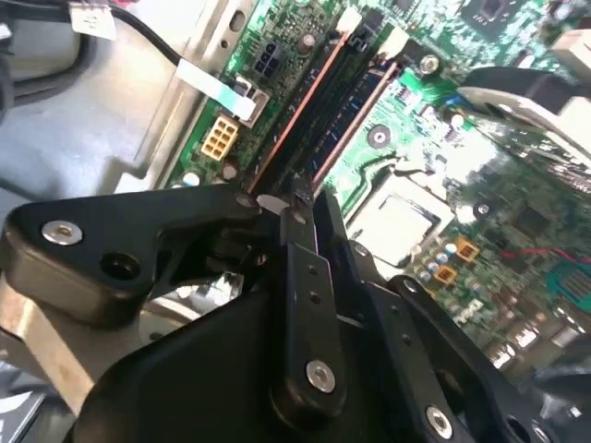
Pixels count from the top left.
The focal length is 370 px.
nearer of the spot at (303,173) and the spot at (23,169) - The spot at (303,173).
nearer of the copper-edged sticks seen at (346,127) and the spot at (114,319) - The spot at (114,319).
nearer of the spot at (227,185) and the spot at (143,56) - The spot at (227,185).
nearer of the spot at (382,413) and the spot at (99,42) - The spot at (382,413).
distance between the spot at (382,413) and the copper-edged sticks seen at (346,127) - 112 mm.
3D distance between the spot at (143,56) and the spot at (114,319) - 154 mm.
